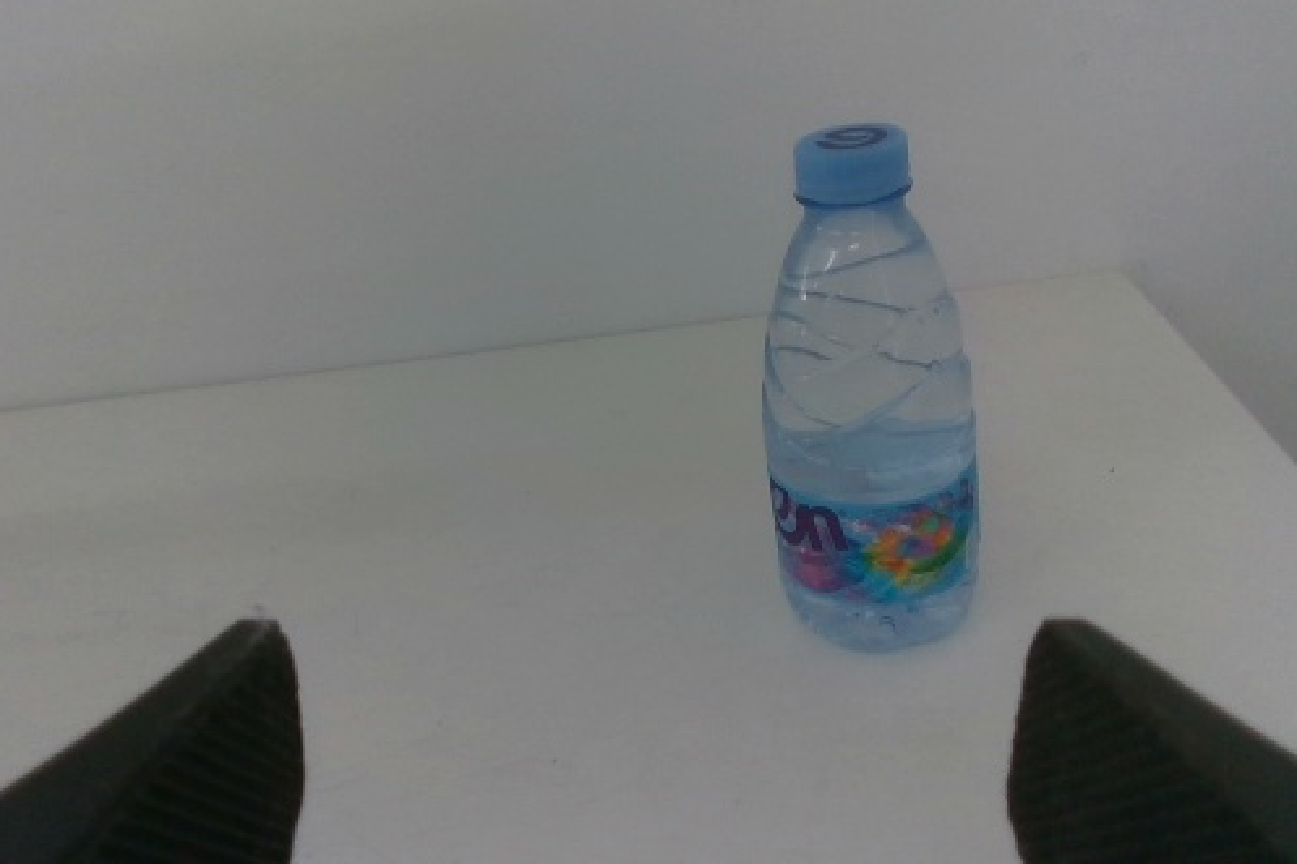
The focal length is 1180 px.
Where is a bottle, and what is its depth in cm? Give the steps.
Pixel: (870, 429)
Edge pixels: (839, 129), (891, 648)
Size in the image = √((891 − 839)² + (648 − 129)²) = 522 px
True size ≈ 16.1 cm
Distance = focal length × true size / size in the image = 1180 × 16.1 / 522 = 36.4 cm
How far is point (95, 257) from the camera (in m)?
0.64
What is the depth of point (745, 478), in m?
0.49
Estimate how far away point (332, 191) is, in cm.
60.9
